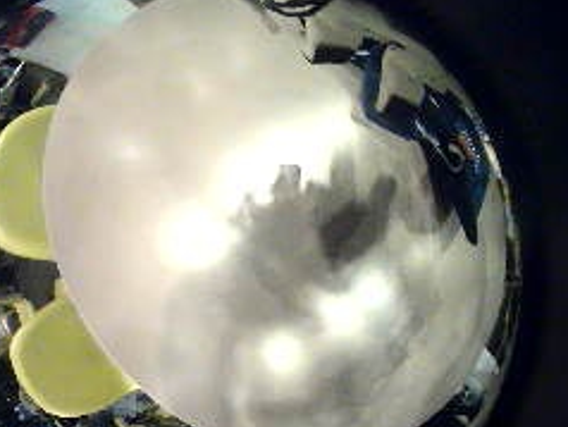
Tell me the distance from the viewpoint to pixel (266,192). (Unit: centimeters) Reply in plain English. From where the picture was taken, pixel (266,192) is about 13.5 centimetres away.
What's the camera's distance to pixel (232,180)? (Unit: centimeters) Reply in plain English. Pixel (232,180) sits 13.3 centimetres from the camera.
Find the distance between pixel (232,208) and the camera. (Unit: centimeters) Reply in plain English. Judging by eye, pixel (232,208) is 13.0 centimetres from the camera.
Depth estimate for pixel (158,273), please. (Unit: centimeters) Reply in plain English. From where the picture was taken, pixel (158,273) is about 11.6 centimetres away.
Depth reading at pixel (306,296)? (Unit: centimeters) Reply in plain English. The camera sees pixel (306,296) at a depth of 12.9 centimetres.
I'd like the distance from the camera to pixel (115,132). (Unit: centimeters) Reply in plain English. Judging by eye, pixel (115,132) is 12.8 centimetres from the camera.
